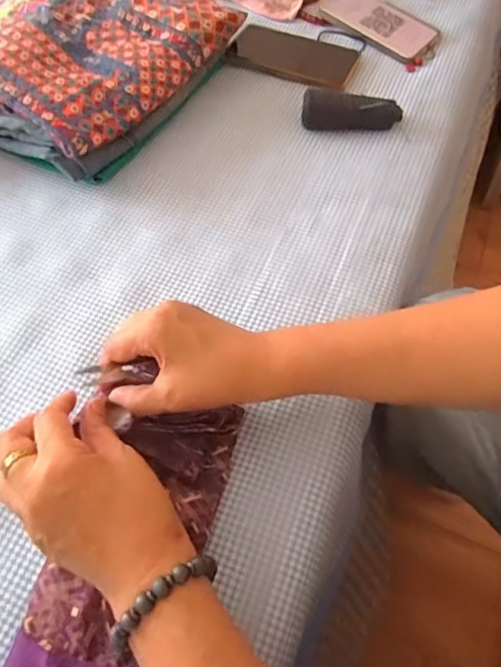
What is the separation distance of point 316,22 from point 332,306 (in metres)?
0.452

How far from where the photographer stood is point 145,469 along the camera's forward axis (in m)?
0.333

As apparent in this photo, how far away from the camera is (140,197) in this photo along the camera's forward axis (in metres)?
0.535

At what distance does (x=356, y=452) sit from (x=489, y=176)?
0.821 meters

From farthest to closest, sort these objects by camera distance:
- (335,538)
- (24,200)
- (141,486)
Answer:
(24,200) > (335,538) > (141,486)

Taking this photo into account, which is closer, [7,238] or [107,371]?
[107,371]

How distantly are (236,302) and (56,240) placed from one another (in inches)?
7.74

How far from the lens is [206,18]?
0.571 meters

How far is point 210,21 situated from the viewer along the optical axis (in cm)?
57.0

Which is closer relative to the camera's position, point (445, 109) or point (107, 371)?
point (107, 371)

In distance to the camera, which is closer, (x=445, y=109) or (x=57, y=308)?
(x=57, y=308)

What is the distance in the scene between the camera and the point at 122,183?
0.542 metres

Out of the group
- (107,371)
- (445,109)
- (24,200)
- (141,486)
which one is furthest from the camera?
(445,109)

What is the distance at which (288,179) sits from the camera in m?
0.559

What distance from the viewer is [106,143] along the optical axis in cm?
52.3

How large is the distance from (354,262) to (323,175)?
4.61 inches

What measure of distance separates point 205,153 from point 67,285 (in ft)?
0.730

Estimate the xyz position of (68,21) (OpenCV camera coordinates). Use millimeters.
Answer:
(-216, -369, 566)

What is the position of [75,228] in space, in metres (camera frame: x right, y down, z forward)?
(-0.179, -0.109, 0.517)

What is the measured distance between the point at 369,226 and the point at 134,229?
0.238m

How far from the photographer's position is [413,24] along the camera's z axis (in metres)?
0.654

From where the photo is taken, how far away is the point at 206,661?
0.286 m

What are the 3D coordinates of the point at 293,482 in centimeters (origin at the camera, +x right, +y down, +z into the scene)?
(3.4, 11.7, 44.1)
